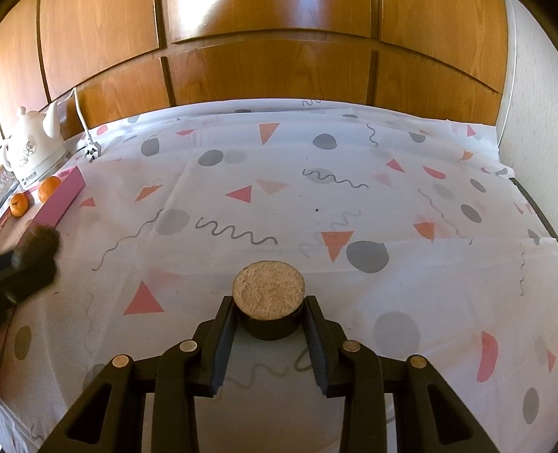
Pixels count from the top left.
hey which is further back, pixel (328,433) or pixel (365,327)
pixel (365,327)
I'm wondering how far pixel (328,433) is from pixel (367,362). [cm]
approximately 4.9 centimeters
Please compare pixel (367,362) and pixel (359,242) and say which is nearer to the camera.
pixel (367,362)
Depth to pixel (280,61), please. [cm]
approximately 33.5 centimeters
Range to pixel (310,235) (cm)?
approximately 16.5 centimeters
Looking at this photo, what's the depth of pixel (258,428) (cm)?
approximately 7.3 centimeters
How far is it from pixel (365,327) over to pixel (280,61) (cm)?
approximately 42.0 centimeters
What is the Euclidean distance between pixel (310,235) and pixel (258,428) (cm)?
approximately 12.8 centimeters
